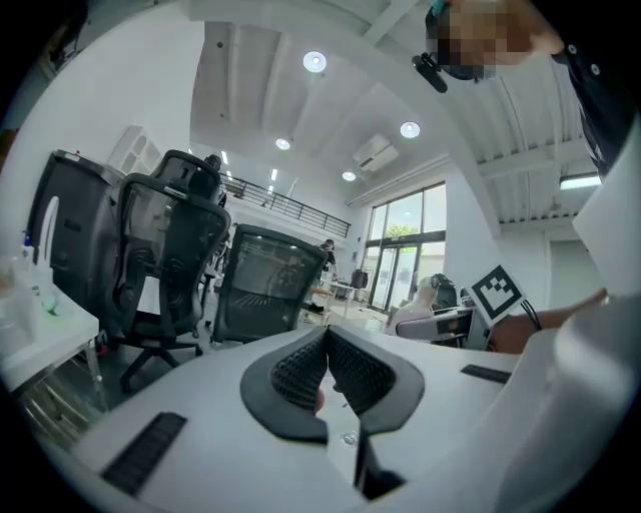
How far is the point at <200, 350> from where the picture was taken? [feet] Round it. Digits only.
3
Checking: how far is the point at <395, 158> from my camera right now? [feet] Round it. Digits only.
14
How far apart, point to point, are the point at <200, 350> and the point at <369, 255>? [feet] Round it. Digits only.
18
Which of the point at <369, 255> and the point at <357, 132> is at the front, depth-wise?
point at <357, 132>
